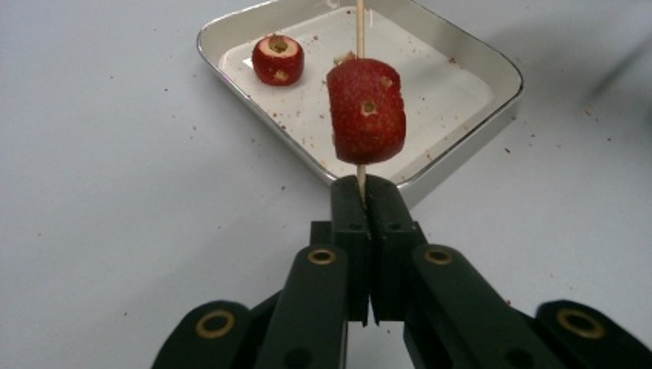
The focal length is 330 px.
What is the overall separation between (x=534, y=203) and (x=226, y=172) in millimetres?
152

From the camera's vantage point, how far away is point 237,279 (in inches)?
5.11

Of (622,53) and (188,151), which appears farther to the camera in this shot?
(622,53)

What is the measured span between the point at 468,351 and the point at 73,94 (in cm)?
21.3

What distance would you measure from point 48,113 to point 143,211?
8.2 cm

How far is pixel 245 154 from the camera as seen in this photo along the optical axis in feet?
0.540

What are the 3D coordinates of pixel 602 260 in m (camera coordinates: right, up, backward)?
(0.126, -0.035, -0.151)

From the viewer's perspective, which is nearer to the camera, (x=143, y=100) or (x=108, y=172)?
(x=108, y=172)

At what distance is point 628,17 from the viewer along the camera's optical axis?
0.968 ft

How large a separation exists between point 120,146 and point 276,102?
0.262 ft

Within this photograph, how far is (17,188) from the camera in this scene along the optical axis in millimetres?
142

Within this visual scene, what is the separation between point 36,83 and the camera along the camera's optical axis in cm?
17.7

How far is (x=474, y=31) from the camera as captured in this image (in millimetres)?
257

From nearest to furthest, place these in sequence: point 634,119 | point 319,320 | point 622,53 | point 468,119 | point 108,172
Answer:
point 319,320 → point 108,172 → point 468,119 → point 634,119 → point 622,53

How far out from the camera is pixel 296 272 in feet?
0.215

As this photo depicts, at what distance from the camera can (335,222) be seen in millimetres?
80

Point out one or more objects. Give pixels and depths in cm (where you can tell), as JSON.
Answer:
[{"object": "tray", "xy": [462, 157]}, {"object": "red fruit", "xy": [366, 111], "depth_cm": 7.6}, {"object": "thin wooden skewer", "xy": [359, 29]}]

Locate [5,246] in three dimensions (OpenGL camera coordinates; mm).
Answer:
(-124, -24, -128)
